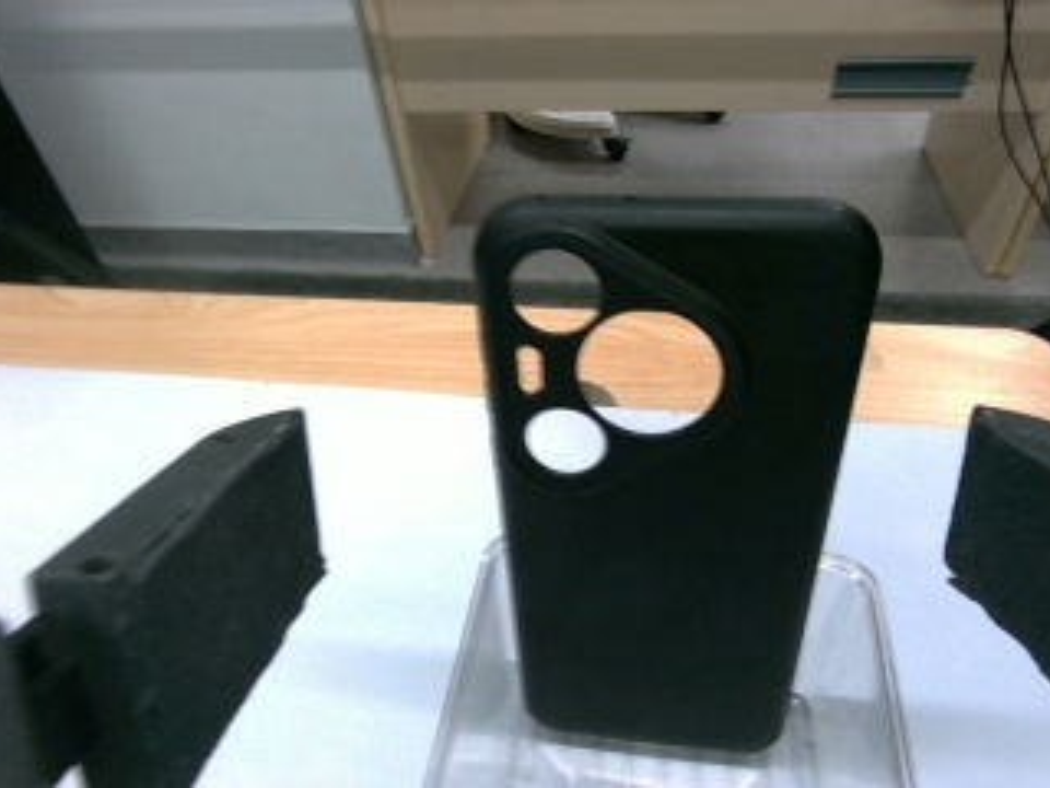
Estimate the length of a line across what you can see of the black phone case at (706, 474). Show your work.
Physical span ≈ 7.3 cm
Edges: (500, 471), (834, 476)
Apparent span = √((834 − 500)² + (476 − 471)²) = 334 px
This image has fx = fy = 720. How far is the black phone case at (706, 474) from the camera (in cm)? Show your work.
Depth = focal length × physical span / apparent span = 720 × 7.3 / 334 = 15.7 cm
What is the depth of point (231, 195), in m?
1.504
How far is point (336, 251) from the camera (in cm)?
155.9
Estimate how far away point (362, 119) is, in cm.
135.1
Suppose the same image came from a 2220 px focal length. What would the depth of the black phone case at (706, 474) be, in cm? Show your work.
Depth = focal length × physical span / apparent span = 2220 × 7.3 / 334 = 48.5 cm
